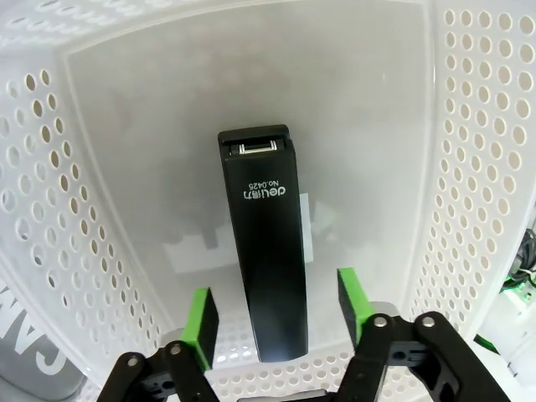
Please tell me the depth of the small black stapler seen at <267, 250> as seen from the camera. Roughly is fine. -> 14 centimetres
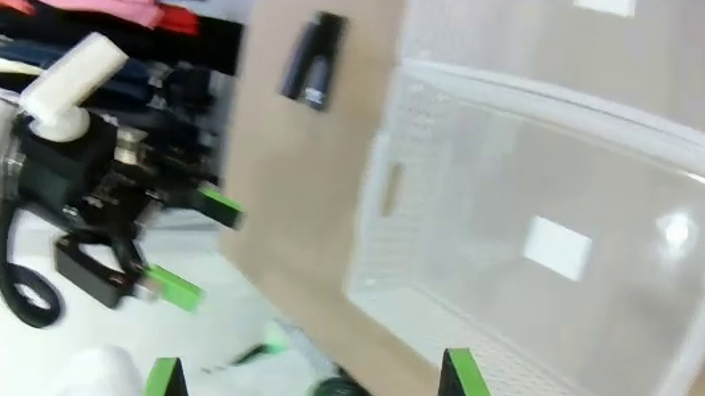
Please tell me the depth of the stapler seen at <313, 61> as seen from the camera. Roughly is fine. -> 55 centimetres
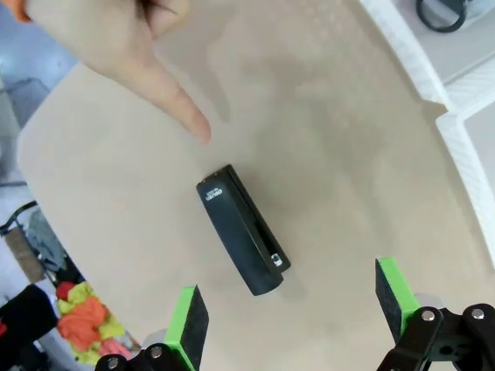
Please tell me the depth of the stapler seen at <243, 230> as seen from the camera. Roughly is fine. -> 25 centimetres
